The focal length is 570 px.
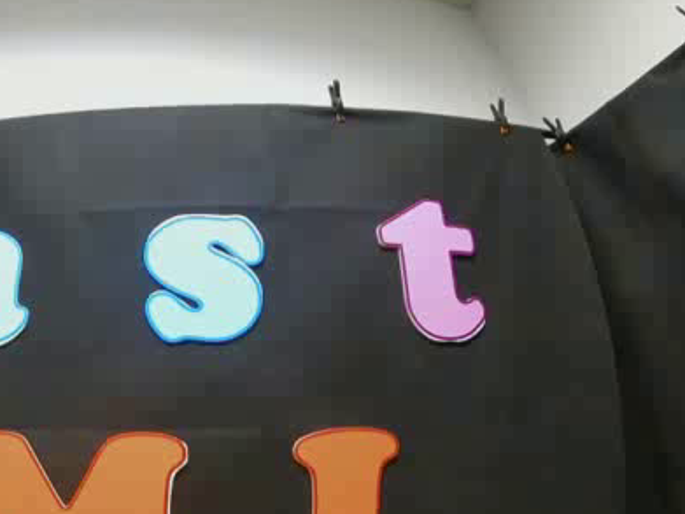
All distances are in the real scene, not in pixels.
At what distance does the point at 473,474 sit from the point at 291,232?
1.888ft

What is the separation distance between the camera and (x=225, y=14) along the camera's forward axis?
6.654 feet

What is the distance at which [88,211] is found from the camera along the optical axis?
3.147ft

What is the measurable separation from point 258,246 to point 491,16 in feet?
7.999

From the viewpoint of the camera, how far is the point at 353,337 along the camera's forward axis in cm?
96.4

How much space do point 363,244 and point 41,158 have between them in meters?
0.641

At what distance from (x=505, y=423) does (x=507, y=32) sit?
2.402m

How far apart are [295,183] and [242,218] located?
145 millimetres

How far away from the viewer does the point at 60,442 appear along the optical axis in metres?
0.753

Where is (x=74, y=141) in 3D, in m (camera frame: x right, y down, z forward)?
(-0.503, -0.284, 1.035)

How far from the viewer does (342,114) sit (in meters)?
1.230

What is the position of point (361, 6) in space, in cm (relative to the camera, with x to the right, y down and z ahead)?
(18.3, -129.9, 239.5)

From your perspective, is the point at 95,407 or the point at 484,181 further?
the point at 484,181

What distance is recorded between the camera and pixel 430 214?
113.6 cm

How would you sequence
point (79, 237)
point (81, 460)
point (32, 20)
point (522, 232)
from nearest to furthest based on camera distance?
point (81, 460) → point (79, 237) → point (522, 232) → point (32, 20)

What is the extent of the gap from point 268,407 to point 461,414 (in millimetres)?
340

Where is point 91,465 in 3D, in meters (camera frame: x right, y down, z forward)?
(-0.370, 0.358, 0.749)

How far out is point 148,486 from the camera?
75.4 centimetres

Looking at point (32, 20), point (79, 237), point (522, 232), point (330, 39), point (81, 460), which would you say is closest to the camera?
point (81, 460)

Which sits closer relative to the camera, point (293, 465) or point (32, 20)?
point (293, 465)

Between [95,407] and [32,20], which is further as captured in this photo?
[32,20]

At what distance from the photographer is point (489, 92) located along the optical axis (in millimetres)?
2449

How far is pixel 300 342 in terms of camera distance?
3.068 feet
